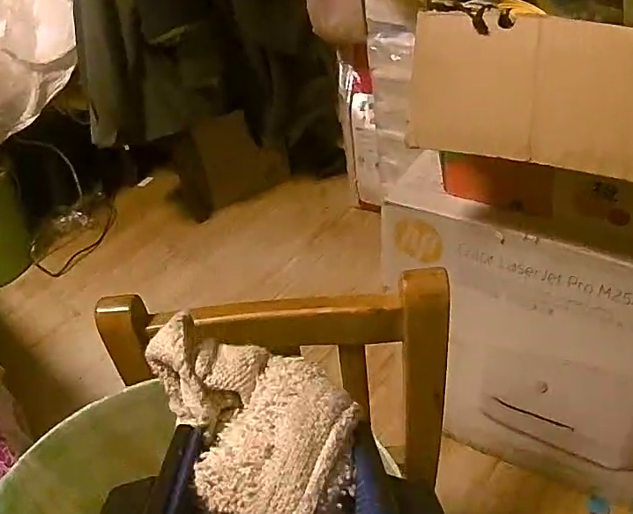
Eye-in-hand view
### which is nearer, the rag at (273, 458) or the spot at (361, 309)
rag at (273, 458)

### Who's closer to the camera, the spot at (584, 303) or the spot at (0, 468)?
spot at (0, 468)

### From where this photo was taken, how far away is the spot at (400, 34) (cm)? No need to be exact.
81

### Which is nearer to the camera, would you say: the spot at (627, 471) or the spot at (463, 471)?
spot at (627, 471)

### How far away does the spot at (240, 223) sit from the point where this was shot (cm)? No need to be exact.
146

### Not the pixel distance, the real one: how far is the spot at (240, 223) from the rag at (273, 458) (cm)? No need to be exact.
138

